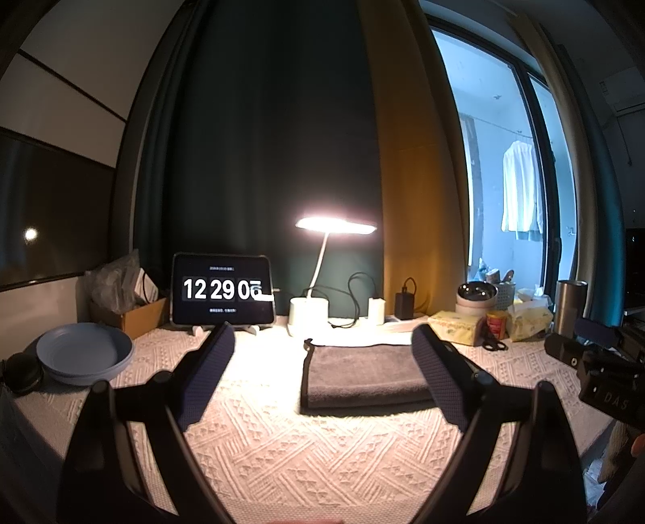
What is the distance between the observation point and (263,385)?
12.87 inches

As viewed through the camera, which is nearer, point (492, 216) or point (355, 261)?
point (355, 261)

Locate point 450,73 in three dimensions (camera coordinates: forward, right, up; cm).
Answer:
(172.0, 133.3, 192.8)

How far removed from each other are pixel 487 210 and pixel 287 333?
2.43 m

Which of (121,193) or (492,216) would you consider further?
(492,216)

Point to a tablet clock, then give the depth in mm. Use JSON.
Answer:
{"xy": [222, 290], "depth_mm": 548}

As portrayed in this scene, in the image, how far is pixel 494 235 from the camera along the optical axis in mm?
2067

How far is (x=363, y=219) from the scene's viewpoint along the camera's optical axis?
0.63 m

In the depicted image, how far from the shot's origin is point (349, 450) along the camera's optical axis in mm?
203

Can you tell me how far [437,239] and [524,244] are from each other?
7.026ft

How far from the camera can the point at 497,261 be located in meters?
2.10

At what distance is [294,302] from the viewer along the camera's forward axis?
58.4 cm

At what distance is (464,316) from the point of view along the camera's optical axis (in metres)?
0.51

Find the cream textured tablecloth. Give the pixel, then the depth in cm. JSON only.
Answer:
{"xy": [282, 443], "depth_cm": 20.9}

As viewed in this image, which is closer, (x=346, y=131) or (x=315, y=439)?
(x=315, y=439)

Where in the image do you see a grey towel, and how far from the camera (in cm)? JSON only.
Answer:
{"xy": [363, 373], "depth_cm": 36.1}

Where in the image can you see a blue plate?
(85, 353)

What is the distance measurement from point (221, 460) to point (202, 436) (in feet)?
0.14

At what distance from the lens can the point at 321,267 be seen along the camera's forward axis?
62.8 centimetres

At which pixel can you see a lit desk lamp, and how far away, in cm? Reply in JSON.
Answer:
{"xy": [308, 316], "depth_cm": 57.1}

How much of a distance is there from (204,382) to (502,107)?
326.1cm

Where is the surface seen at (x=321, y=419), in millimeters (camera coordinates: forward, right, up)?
(257, 1, -193)
